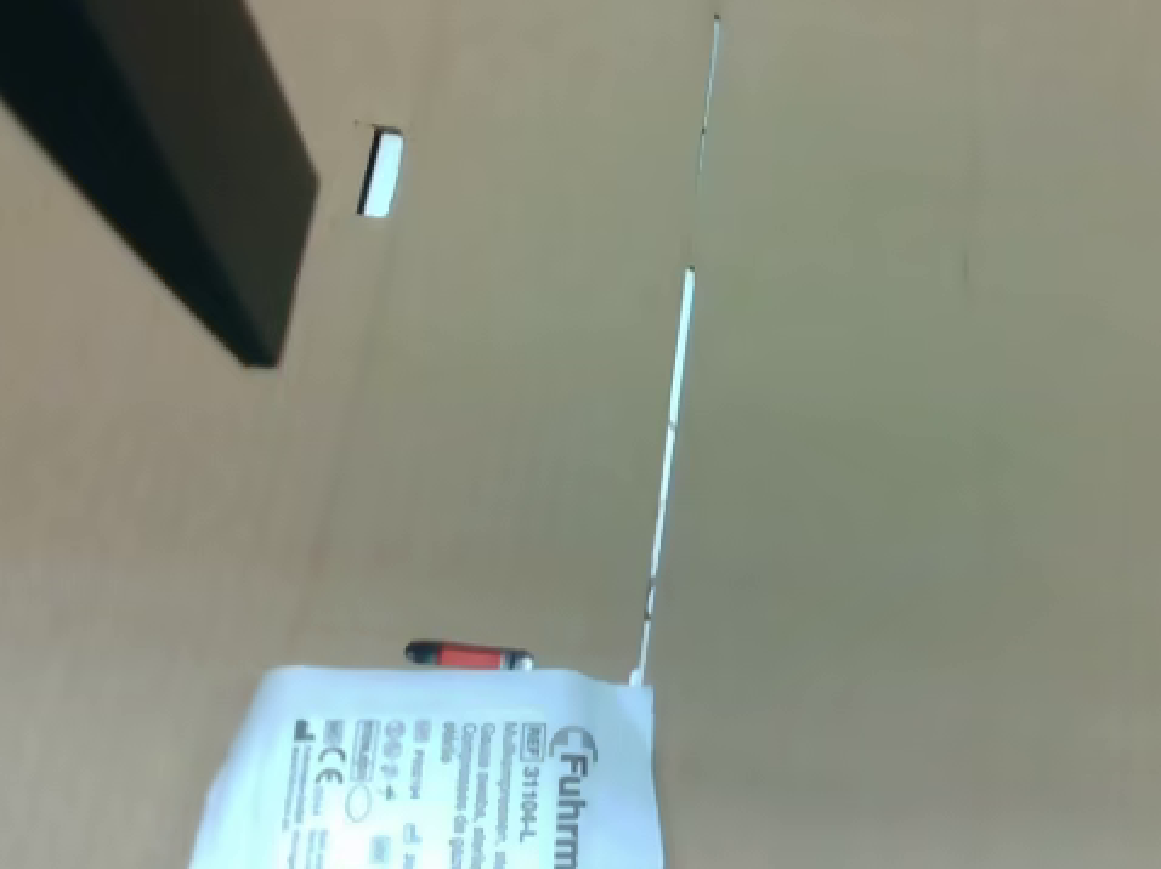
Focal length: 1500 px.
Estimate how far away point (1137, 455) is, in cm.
37.5
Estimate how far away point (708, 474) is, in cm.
35.7
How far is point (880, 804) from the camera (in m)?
0.328
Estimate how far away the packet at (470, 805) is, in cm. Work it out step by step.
True size ~ 8.6 cm
Edges: (205, 805), (657, 805)
Apparent size = 657 - 205 = 452 px
Distance = focal length * true size / apparent size = 1500 * 8.6 / 452 = 28.5 cm
